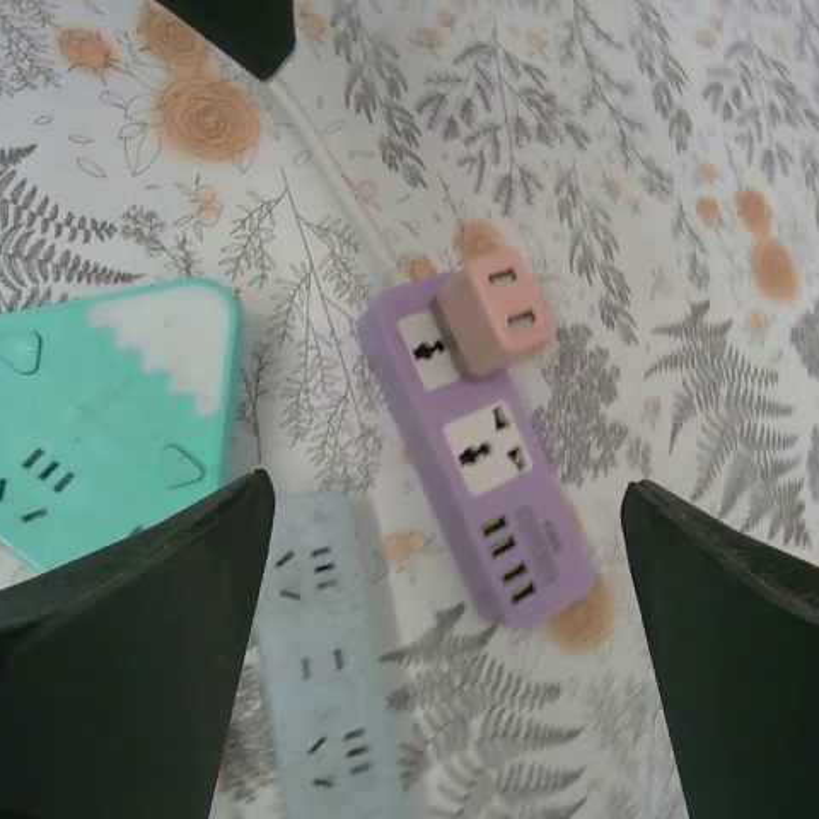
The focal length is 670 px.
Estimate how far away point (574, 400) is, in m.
0.35
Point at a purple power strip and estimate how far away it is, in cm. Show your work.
Position in the image: (493, 490)
Opposite edges: (403, 285), (549, 616)
Size in pixels = √((549 − 403)² + (616 − 285)²) = 362 px
Physical size ≈ 15.8 cm
Distance from the camera = focal length × physical size / size in pixels = 670 × 15.8 / 362 = 29.2 cm
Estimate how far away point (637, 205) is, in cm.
39.3
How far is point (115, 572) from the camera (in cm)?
8.9
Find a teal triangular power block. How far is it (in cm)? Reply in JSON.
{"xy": [69, 425], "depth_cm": 23.0}
